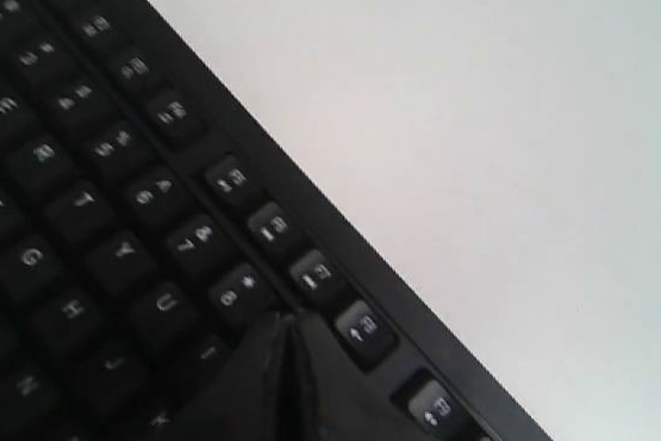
Relative to my gripper, is the keyboard seen at (104,221) on the left or the right?
left
How far must I push the gripper forward so the fingertips line up with the keyboard seen at (104,221), in inches? Round it. Write numbers in words.
two inches
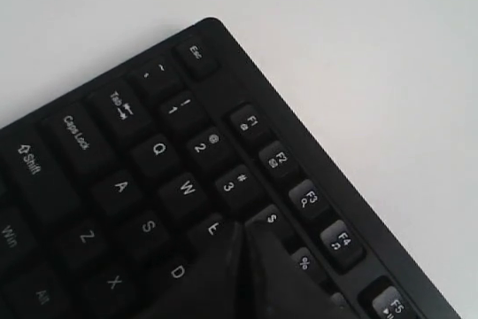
Relative to my gripper, is the keyboard seen at (91,204) on the left or the right?
left
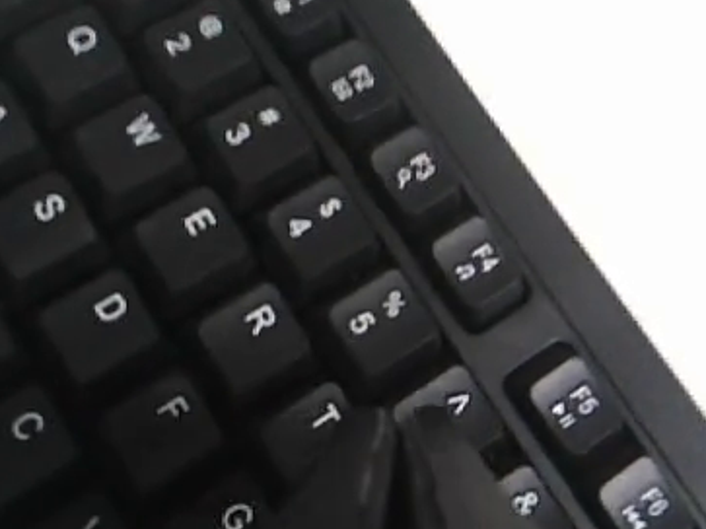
Relative to my gripper, is the keyboard seen at (141,191) on the left or the right?
left
